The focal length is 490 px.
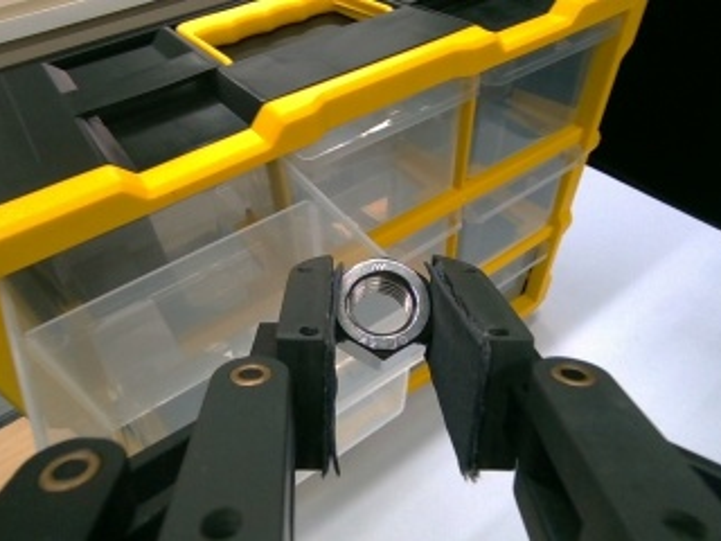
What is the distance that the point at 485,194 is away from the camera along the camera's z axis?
0.335m

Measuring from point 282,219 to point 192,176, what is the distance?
3.9 centimetres

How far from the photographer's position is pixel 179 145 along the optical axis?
0.199 meters

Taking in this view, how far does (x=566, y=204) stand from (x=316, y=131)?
0.282 metres

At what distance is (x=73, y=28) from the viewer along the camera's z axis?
106.3cm

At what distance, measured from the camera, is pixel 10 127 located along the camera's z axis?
0.202m

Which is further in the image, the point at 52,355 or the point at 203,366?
the point at 203,366

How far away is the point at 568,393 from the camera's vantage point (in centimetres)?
6.8

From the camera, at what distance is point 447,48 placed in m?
0.236

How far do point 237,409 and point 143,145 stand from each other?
172 mm

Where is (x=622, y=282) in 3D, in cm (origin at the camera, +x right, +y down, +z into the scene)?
(28.1, 1.3, 54.1)

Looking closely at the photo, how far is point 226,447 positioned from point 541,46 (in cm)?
28.5

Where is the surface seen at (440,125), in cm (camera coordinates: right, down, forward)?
(4.4, -8.1, 27.4)

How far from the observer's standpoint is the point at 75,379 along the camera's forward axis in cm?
17.4

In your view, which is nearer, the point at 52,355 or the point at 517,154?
the point at 52,355

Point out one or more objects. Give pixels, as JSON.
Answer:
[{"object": "steel hex nut", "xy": [384, 307]}]

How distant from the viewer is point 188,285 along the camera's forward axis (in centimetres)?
18.0

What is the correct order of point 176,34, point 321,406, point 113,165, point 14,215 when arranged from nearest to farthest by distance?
point 321,406 < point 14,215 < point 113,165 < point 176,34
